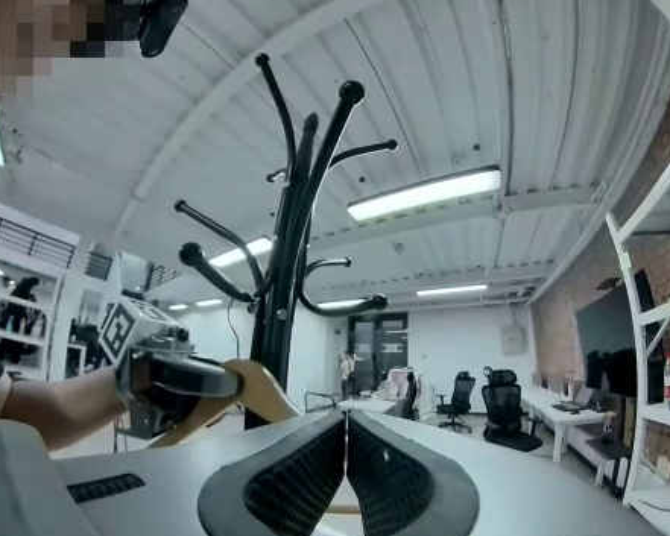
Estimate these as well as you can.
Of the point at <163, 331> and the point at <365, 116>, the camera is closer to the point at <163, 331>.
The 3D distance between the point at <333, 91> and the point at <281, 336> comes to 6 ft.
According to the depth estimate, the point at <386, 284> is 15 ft from the camera.
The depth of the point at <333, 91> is 5 ft.
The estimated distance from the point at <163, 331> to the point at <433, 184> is 6 ft.
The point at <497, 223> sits 8 ft from the camera.
